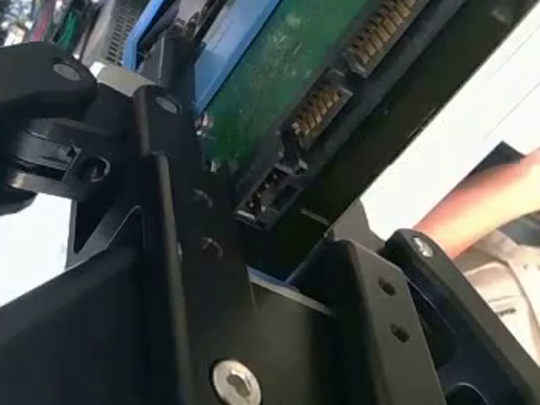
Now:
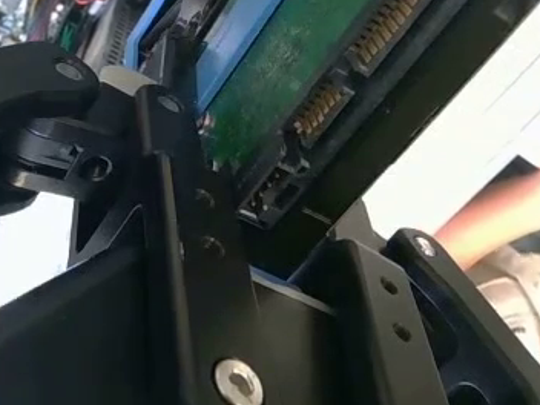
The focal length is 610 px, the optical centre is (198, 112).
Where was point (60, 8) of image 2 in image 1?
out of view
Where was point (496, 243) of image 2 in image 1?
[484, 229]
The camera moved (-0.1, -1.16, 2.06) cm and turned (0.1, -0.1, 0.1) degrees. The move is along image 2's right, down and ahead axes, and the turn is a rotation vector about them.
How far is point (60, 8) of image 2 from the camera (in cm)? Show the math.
Match in image 1: out of view, so can't triangulate
Depth by eye ~ 36.9 cm
